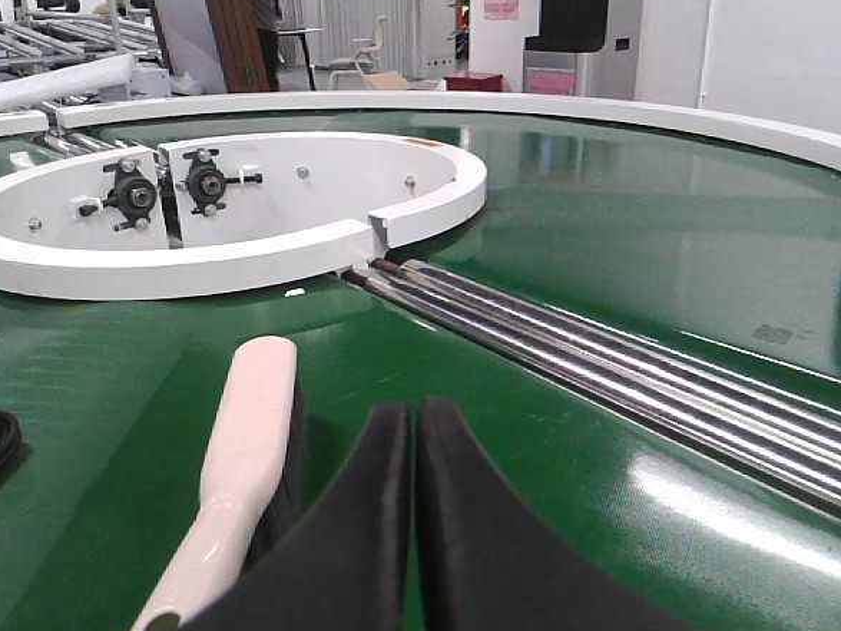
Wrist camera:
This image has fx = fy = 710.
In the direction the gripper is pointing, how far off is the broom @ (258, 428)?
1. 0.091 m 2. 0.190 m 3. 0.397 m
2
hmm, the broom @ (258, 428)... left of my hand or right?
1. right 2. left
2
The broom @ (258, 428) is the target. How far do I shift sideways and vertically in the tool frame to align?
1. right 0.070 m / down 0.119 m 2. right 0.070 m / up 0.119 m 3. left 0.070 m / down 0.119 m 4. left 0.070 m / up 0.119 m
3
